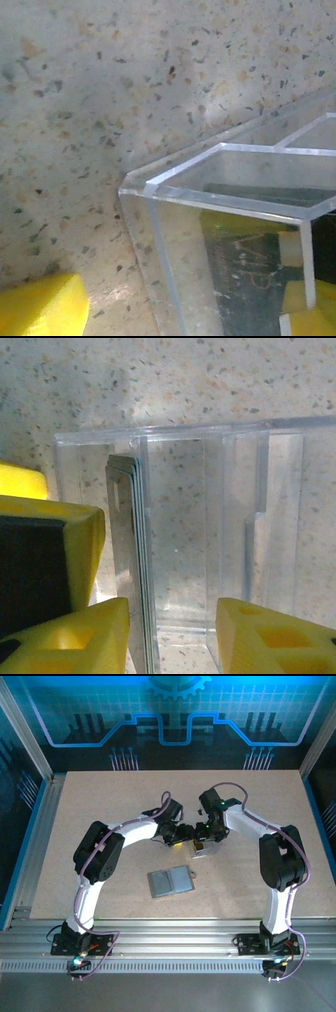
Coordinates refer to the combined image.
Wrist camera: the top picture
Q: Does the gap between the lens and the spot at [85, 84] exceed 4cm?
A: Yes.
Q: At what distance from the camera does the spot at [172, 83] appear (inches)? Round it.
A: It's roughly 4in from the lens.
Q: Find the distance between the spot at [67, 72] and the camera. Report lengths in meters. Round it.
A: Looks like 0.08m.
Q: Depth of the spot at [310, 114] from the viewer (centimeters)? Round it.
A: About 12cm.
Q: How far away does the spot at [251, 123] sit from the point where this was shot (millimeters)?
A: That's 114mm.
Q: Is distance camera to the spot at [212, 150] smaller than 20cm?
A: Yes.
